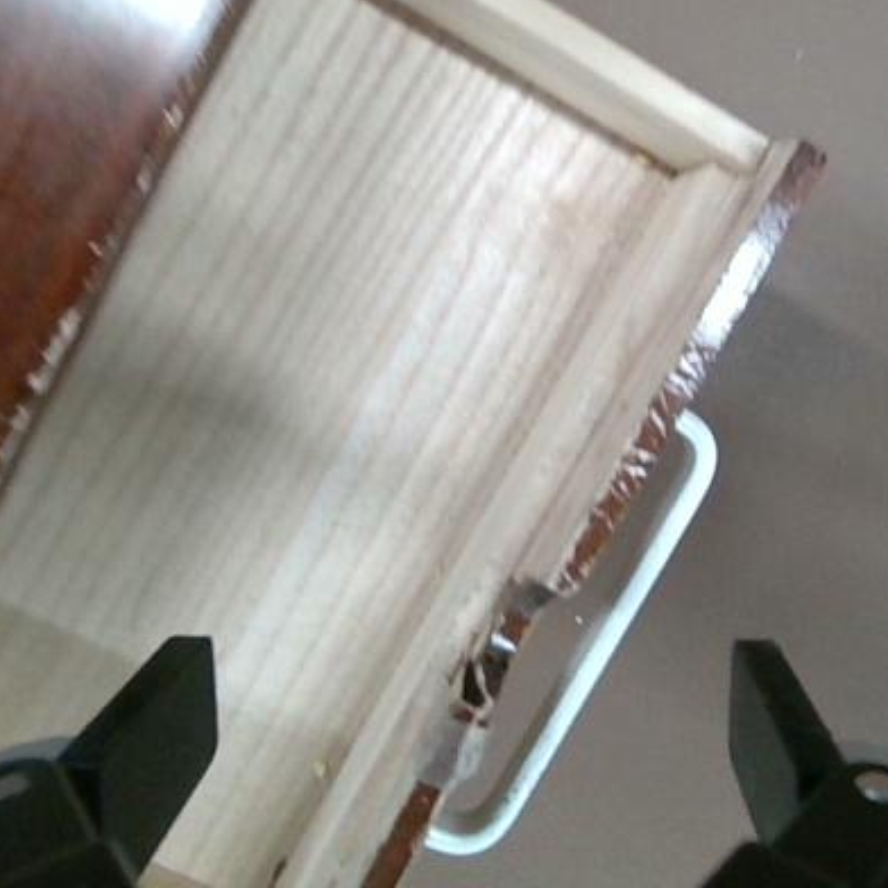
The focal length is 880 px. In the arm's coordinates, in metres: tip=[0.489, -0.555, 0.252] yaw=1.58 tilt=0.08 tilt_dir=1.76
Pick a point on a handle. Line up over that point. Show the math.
Handle: pixel (458, 832)
Where the gripper would land: (468, 505)
Offset right in the picture ≈ -0.007 m
Offset up in the picture ≈ -0.104 m
Picture right, in the arm's axes = (cos(yaw), sin(yaw)) = (cos(1.58), sin(1.58)) = (-0.009, 1.000)
Picture up, in the arm's axes = (-sin(yaw), cos(yaw)) = (-1.000, -0.009)
Move = offset right · picture right + offset up · picture up = -0.007 · (-0.009, 1.000) + (-0.104) · (-1.000, -0.009) = (0.104, -0.006) m
New position = tip + move = (0.489, -0.555) + (0.104, -0.006) = (0.593, -0.561) m
Distance to move = √(0.104² + (-0.006)²) = 0.104 m
Lined up already (within 0.02 m)? 0.104 ≥ 0.02, so no
